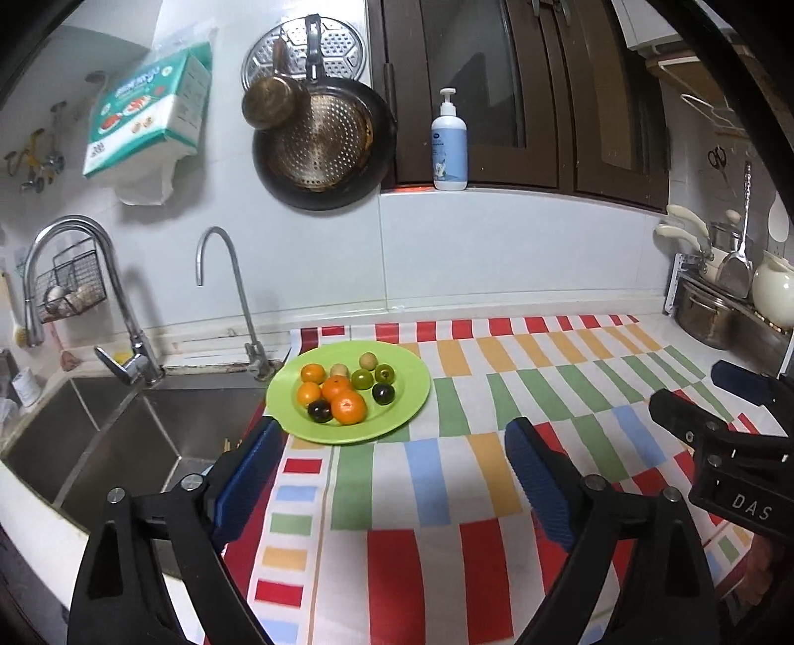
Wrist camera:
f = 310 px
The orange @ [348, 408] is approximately 1.5 inches in width.
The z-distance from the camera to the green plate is 16.2 inches.
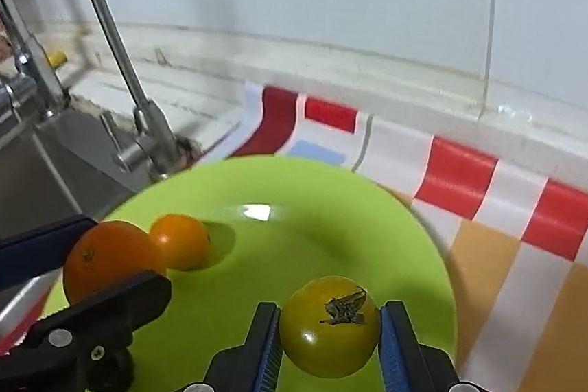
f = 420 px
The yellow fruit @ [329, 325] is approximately 1.1 inches in width.
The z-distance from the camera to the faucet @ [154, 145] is 11.9 inches.
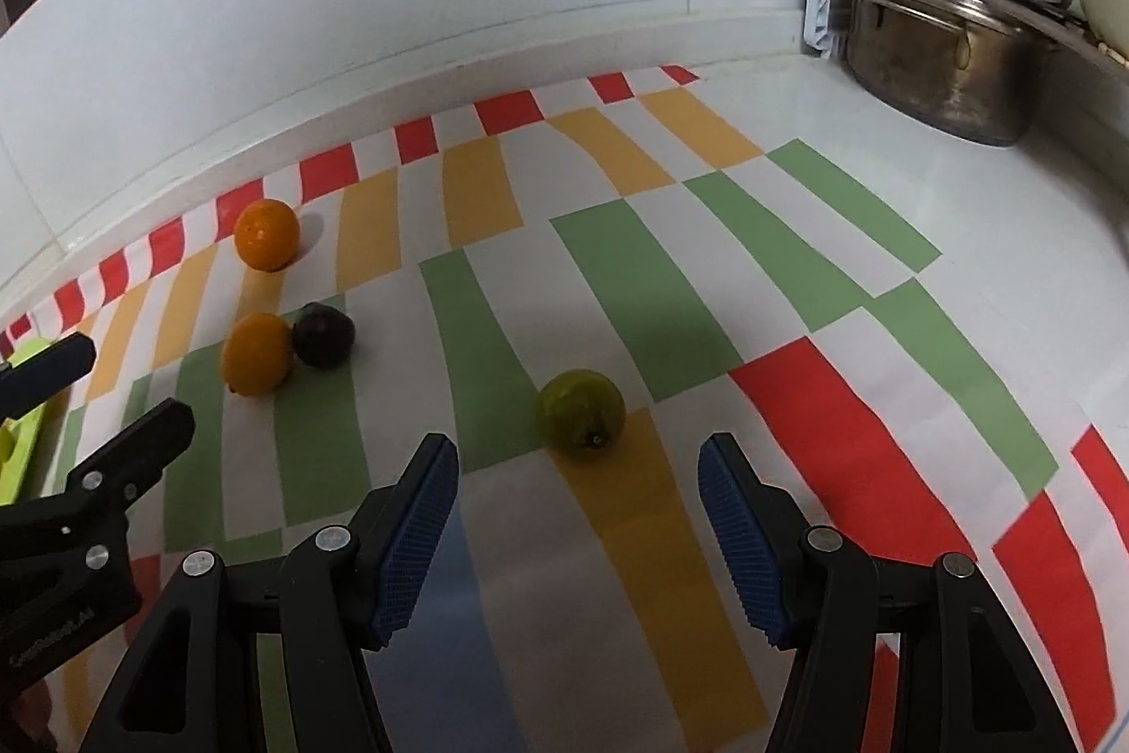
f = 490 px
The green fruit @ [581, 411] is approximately 1.1 inches in width.
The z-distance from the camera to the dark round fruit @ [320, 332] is 7.0 inches.
